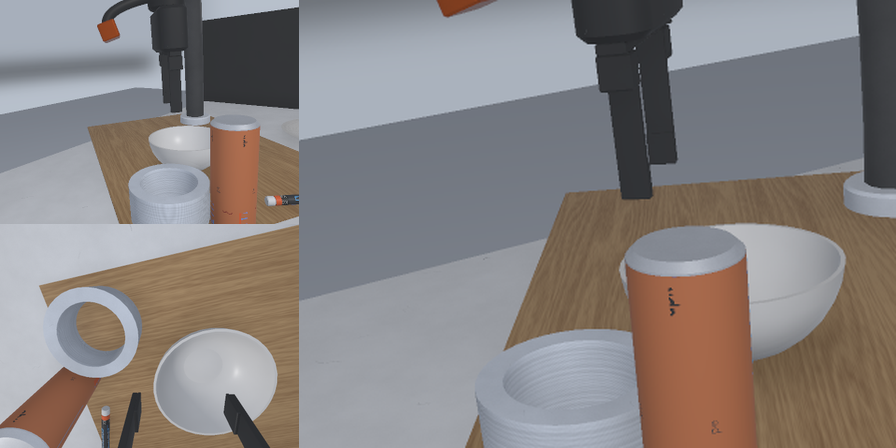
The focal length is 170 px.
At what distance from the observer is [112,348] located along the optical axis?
25.0 centimetres

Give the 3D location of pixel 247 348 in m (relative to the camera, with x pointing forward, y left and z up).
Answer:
(0.208, -0.122, -0.015)

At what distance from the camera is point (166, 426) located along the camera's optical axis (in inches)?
11.35

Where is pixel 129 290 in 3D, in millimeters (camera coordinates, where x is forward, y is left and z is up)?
(224, 26, 58)

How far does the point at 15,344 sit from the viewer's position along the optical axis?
0.844 feet

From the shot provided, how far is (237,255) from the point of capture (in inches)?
8.05

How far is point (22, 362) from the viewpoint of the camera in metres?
0.266

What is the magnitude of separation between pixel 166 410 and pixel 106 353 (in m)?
0.111

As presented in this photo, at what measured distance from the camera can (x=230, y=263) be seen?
0.207 m

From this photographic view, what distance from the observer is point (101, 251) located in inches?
8.42

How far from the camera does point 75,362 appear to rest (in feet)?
0.673

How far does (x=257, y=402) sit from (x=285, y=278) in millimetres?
161

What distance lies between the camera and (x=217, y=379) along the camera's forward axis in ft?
0.827

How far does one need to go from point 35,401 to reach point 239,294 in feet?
0.832

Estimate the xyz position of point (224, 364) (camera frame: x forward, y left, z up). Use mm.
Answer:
(244, -109, -41)
